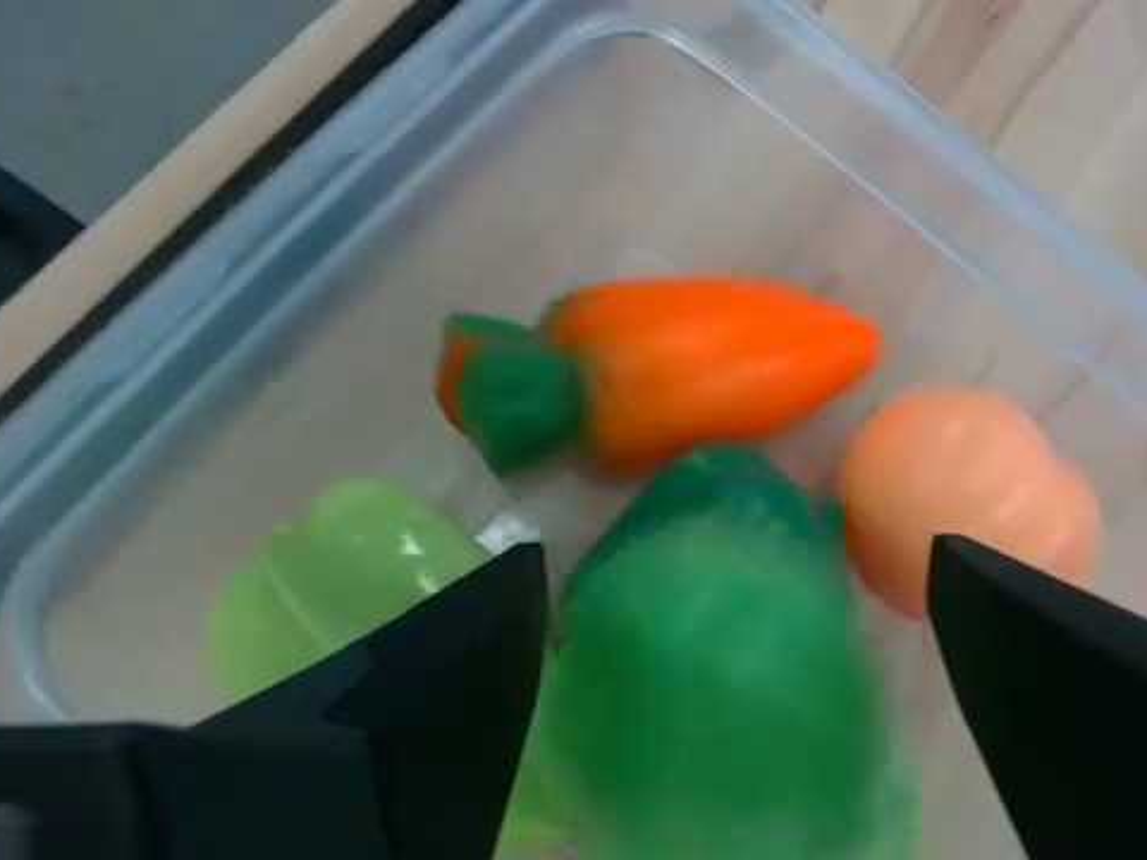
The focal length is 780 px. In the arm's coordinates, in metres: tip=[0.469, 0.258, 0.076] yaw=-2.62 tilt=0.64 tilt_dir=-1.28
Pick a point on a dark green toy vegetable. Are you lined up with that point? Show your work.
Dark green toy vegetable: at (713, 634)
Going straight down, the gripper lands at: (727, 576)
Error right in the image ≈ -0.003 m
Error up in the image ≈ -0.009 m
Image right, in the arm's axes = (cos(yaw), sin(yaw)) = (cos(-2.62), sin(-2.62)) = (-0.867, -0.498)
Image up, in the arm's axes = (-sin(yaw), cos(yaw)) = (0.498, -0.867)
Move = error right × image right + error up × image up = -0.003 × (-0.867, -0.498) + (-0.009) × (0.498, -0.867) = (-0.002, 0.009) m
Goal = tip + move = (0.469, 0.258) + (-0.002, 0.009) = (0.467, 0.267) m
Distance to move = √((-0.002)² + 0.009²) = 0.009 m
Lined up (within 0.02 m)? 0.009 < 0.02, so yes
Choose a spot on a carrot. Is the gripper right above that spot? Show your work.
Carrot: at (691, 361)
Going straight down, the gripper lands at: (727, 576)
Error right in the image ≈ 0.000 m
Error up in the image ≈ 0.042 m
Image right, in the arm's axes = (cos(yaw), sin(yaw)) = (cos(-2.62), sin(-2.62)) = (-0.867, -0.498)
Image up, in the arm's axes = (-sin(yaw), cos(yaw)) = (0.498, -0.867)
Move = error right × image right + error up × image up = 0.000 × (-0.867, -0.498) + 0.042 × (0.498, -0.867) = (0.021, -0.036) m
Goal = tip + move = (0.469, 0.258) + (0.021, -0.036) = (0.490, 0.222) m
Distance to move = √(0.021² + (-0.036)²) = 0.042 m
Lined up (within 0.02 m)? 0.042 ≥ 0.02, so no
